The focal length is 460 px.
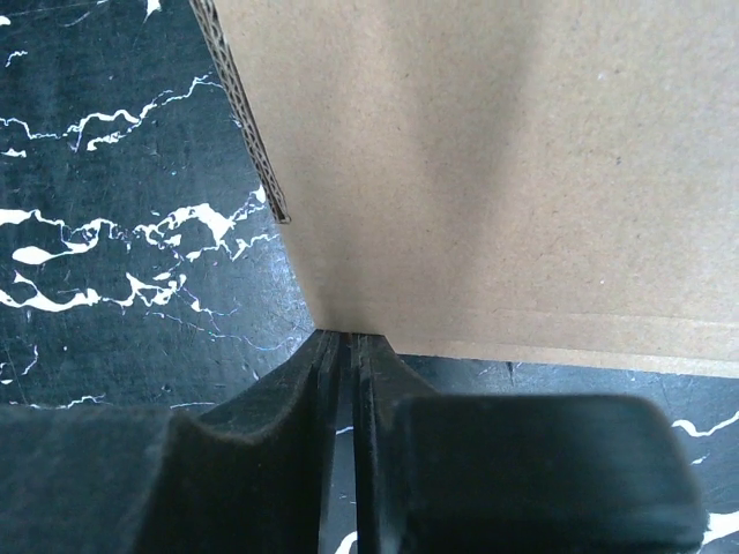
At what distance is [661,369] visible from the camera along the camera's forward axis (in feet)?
0.487

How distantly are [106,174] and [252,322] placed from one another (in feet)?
0.241

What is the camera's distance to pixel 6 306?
0.562 ft

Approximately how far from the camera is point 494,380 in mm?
156

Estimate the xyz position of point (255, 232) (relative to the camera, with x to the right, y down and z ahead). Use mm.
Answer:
(-40, -17, 157)

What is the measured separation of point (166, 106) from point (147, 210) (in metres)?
0.036

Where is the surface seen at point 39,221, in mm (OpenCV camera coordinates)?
(-121, -22, 165)

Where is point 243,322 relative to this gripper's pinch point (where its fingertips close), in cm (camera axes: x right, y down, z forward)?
(-3.7, -0.2, 1.3)

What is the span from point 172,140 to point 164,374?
0.278 feet

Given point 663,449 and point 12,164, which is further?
point 12,164

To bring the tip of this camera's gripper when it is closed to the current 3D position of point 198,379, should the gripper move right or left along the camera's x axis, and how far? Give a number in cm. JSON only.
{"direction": "left", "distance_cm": 5.6}

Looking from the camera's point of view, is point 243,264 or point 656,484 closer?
point 656,484

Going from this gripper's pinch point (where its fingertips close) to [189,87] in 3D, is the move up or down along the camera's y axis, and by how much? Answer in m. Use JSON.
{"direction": "up", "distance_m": 0.082}

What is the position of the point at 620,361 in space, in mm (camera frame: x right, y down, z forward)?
(82, 26, 147)

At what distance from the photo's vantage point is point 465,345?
0.149 m

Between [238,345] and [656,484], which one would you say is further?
[238,345]

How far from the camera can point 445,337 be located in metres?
0.147

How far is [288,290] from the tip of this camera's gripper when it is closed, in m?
0.026

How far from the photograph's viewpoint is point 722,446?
151mm

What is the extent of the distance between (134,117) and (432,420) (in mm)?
161

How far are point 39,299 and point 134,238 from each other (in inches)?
1.83

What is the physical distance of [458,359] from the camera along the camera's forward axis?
0.509 feet

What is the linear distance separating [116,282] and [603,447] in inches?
6.80

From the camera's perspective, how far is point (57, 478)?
3.1 cm

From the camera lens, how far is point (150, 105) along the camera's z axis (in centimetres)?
15.4
